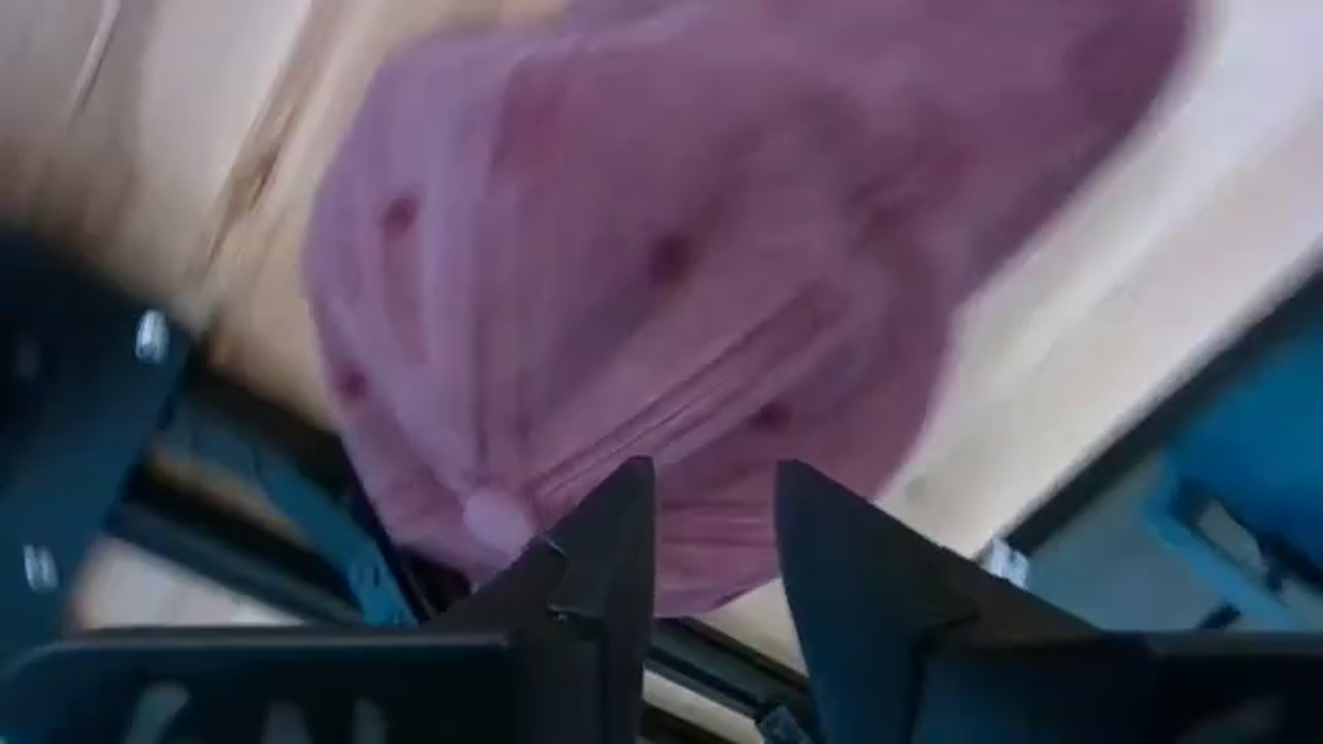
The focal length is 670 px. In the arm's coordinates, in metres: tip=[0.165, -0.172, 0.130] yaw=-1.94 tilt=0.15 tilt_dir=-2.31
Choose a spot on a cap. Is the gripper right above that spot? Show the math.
Cap: pixel (683, 269)
Going straight down, the gripper lands at: (687, 392)
Error right in the picture ≈ -0.001 m
Error up in the picture ≈ 0.027 m
Picture right, in the arm's axes = (cos(yaw), sin(yaw)) = (cos(-1.94), sin(-1.94)) = (-0.361, -0.933)
Picture up, in the arm's axes = (-sin(yaw), cos(yaw)) = (0.933, -0.361)
Move = error right × picture right + error up × picture up = -0.001 × (-0.361, -0.933) + 0.027 × (0.933, -0.361) = (0.026, -0.009) m
New position = tip + move = (0.165, -0.172) + (0.026, -0.009) = (0.191, -0.181) m
Distance to move = √(0.026² + (-0.009)²) = 0.028 m
Lined up (within 0.02 m)? 0.028 ≥ 0.02, so no
